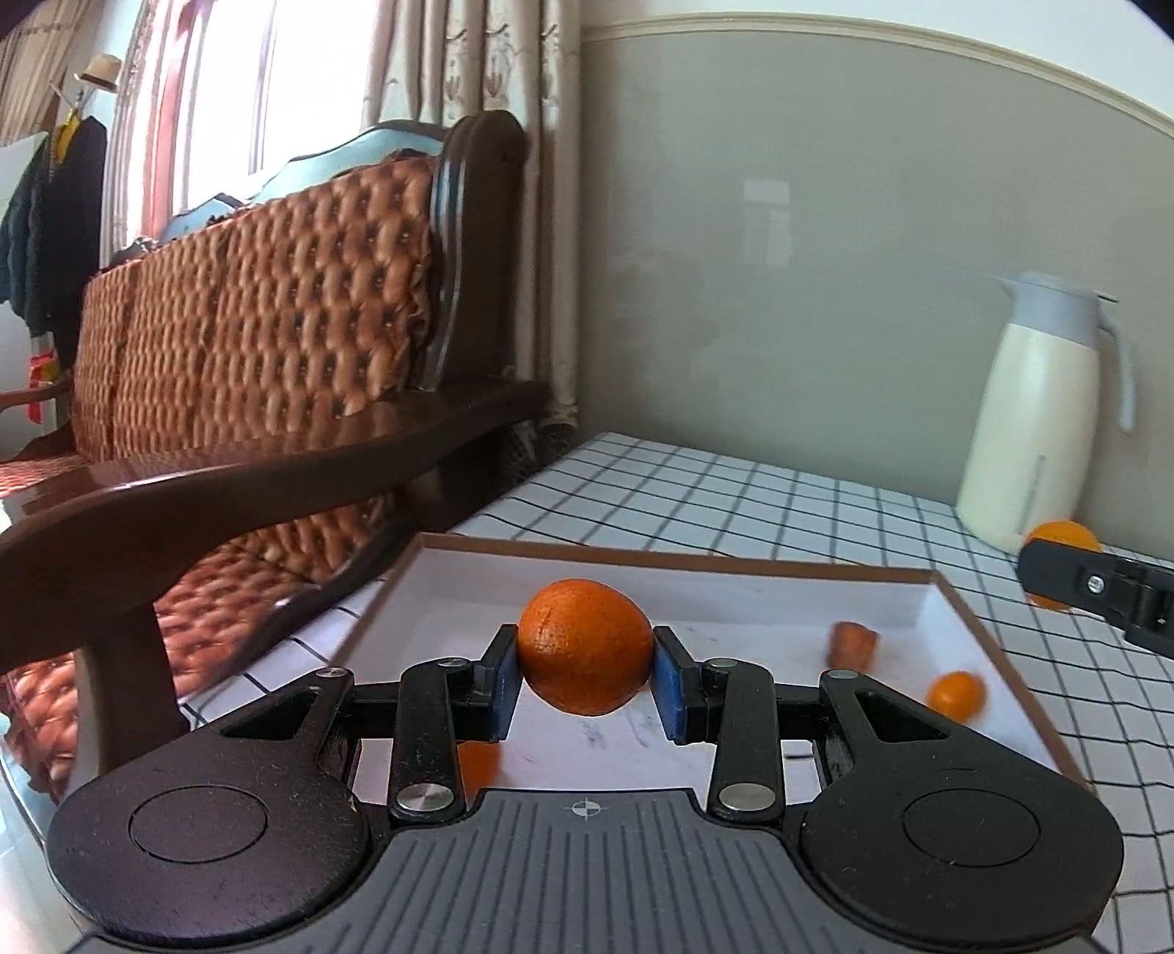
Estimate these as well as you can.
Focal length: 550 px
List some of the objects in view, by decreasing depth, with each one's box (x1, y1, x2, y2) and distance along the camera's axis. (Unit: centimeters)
brown leather sofa: [0, 112, 545, 798]; 63.2 cm
beige curtain: [368, 0, 580, 427]; 53.8 cm
white tray: [338, 535, 1080, 804]; 32.3 cm

